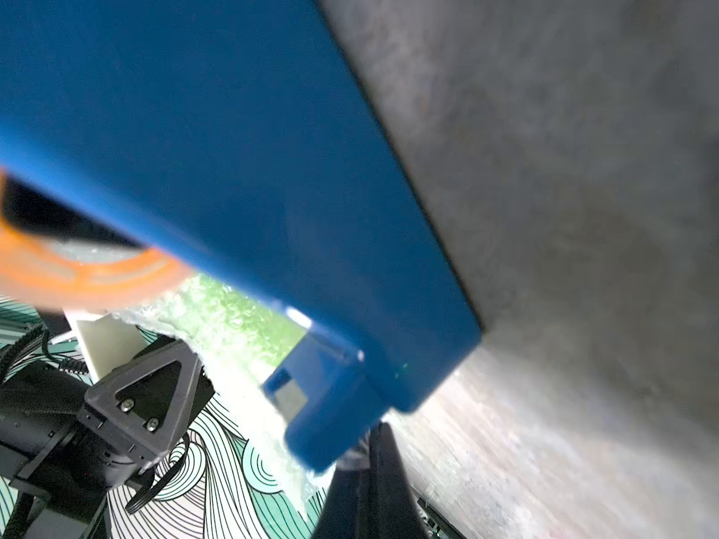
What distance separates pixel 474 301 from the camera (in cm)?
6.4

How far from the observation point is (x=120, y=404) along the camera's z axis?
21.5 cm

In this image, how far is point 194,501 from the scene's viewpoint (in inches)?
26.31

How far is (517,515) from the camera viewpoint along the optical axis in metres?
0.142

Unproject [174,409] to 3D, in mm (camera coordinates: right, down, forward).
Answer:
(-135, 95, 223)

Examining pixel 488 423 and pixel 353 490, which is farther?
pixel 488 423

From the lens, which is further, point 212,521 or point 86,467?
point 212,521

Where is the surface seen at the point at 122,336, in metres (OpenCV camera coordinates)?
(-0.193, 0.051, 0.250)

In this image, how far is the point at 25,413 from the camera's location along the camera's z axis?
9.89 inches

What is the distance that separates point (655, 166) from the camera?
30mm

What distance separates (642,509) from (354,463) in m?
0.063

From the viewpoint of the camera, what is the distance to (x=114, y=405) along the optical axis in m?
0.213

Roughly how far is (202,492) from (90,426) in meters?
0.586

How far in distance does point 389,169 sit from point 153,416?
0.255m

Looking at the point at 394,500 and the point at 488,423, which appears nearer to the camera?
the point at 394,500

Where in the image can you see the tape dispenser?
(207, 162)

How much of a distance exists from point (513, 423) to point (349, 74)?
0.092 meters

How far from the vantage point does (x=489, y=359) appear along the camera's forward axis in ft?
0.245
